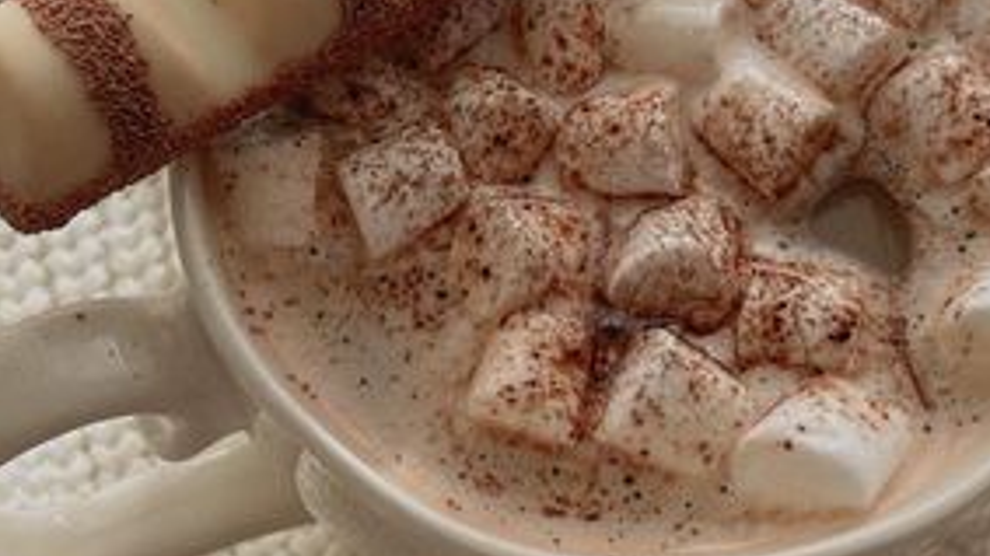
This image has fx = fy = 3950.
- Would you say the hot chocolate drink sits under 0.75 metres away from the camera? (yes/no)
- yes
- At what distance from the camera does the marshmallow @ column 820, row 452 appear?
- 0.428 metres
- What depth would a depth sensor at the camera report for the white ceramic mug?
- 0.447 metres
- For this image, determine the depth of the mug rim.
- 0.431 metres
